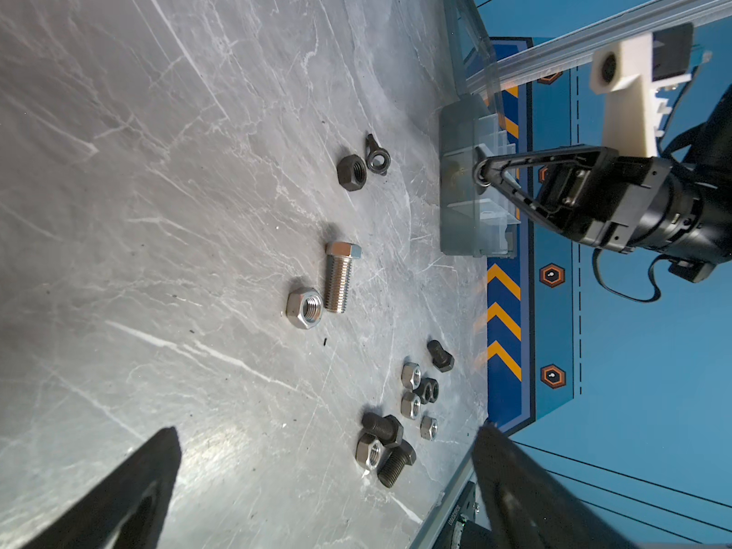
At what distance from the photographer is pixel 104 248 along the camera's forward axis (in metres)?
0.115

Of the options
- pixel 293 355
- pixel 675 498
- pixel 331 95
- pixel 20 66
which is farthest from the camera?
pixel 675 498

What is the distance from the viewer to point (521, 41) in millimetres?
649

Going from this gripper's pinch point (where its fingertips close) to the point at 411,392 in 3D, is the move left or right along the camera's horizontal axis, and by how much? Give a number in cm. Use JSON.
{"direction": "right", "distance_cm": 6.1}

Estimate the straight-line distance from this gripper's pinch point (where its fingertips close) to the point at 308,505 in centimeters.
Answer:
16.9

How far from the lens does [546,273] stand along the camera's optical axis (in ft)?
2.296

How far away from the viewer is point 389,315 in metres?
0.322

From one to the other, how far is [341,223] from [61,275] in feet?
0.592

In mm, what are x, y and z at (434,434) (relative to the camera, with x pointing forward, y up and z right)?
(403, -188, 83)

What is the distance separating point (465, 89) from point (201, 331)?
489 millimetres

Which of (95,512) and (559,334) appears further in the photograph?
(559,334)

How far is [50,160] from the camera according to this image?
10.0 cm

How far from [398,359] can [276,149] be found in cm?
23.7

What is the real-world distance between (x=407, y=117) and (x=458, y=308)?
28.9 cm

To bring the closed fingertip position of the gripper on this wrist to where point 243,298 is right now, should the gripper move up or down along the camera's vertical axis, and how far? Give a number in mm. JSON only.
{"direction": "up", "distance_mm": 36}

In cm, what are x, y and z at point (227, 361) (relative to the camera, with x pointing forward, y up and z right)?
(16.5, -4.6, -7.8)

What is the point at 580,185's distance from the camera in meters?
0.270

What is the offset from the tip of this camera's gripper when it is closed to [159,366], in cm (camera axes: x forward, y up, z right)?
(4.0, 0.9, -8.4)

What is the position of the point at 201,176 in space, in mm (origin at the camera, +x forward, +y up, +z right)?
(150, 48, -86)

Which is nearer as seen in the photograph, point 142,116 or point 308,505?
point 142,116

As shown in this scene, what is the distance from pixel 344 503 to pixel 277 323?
0.167 m

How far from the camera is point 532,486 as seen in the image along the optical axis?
82 mm

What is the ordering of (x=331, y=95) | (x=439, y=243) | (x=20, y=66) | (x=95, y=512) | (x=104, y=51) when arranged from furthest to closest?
(x=439, y=243) → (x=331, y=95) → (x=104, y=51) → (x=20, y=66) → (x=95, y=512)

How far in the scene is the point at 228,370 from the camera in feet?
0.543

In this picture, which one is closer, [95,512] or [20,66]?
[95,512]

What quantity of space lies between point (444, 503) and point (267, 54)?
0.546 meters

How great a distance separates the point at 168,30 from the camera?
0.135 meters
